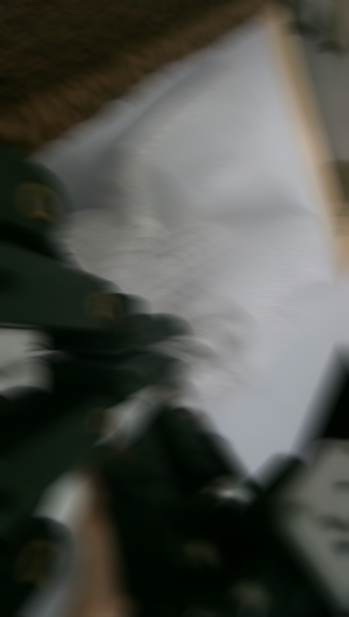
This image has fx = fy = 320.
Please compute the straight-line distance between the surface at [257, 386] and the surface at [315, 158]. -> ~31.1 centimeters
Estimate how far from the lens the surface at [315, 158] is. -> ~42.9 centimeters
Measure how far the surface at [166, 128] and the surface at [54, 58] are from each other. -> ~8.9 centimeters
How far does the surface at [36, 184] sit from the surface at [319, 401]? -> ~48.6 centimeters
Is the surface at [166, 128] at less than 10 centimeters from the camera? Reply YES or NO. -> NO
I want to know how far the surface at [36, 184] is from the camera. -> ~5.6 centimeters
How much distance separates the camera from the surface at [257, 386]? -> ~34.7 centimeters
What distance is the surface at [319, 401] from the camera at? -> ~45.6 centimeters
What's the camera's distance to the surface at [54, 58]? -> ~18.4 centimeters
